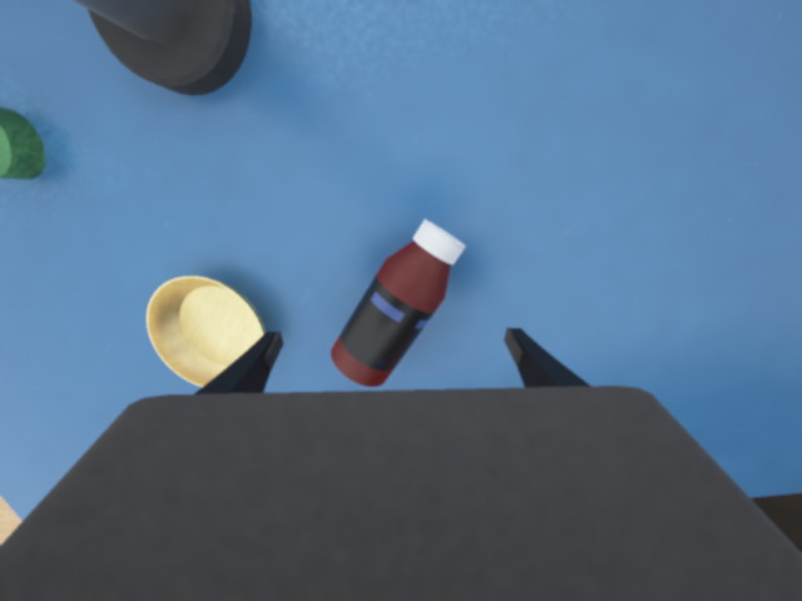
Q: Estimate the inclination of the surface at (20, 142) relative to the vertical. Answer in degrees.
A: 0
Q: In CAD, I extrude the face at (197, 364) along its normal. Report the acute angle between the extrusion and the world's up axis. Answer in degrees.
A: 52
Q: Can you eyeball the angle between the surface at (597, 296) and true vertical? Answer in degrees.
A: 90
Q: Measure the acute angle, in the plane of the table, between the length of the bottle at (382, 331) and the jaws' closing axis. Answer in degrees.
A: 58
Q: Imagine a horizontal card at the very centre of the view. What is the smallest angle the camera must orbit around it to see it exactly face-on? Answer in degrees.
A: 19
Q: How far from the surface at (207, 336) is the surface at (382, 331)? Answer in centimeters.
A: 16
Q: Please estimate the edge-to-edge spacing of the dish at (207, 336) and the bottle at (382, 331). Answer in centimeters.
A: 5
